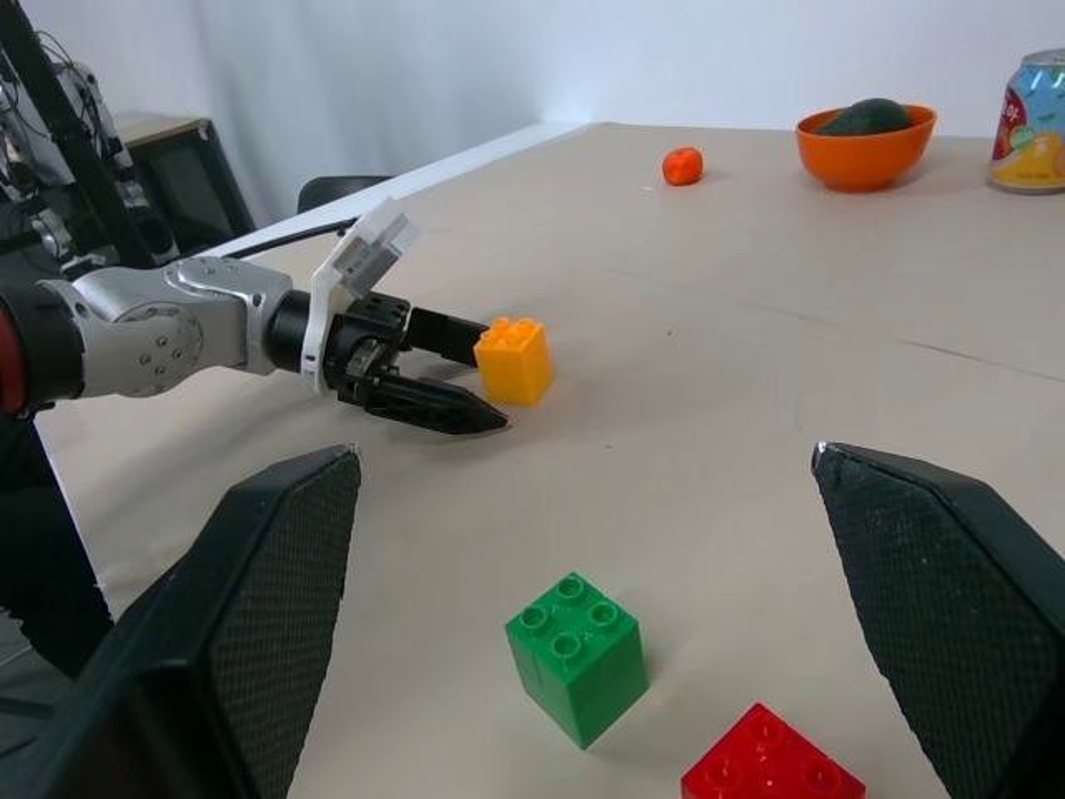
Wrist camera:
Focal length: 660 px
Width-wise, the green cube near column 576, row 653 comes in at 4.6 centimetres.
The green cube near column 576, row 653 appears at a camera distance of 18.8 centimetres.
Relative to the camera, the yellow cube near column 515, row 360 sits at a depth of 35.3 centimetres.
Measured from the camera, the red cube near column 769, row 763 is 15.6 centimetres away.
